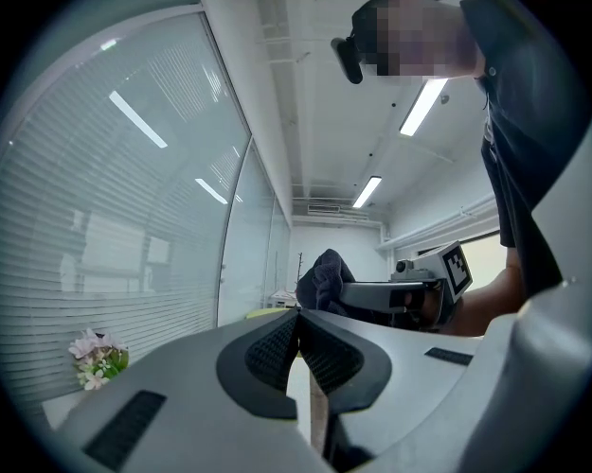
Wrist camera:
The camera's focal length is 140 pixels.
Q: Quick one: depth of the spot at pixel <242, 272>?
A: 118 centimeters
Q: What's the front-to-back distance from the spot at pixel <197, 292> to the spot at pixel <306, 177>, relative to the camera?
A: 243 centimeters
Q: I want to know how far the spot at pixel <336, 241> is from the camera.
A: 395 centimeters
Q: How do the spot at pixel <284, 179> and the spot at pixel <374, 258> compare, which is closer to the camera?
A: the spot at pixel <284, 179>
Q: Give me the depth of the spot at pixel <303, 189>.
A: 354 centimeters
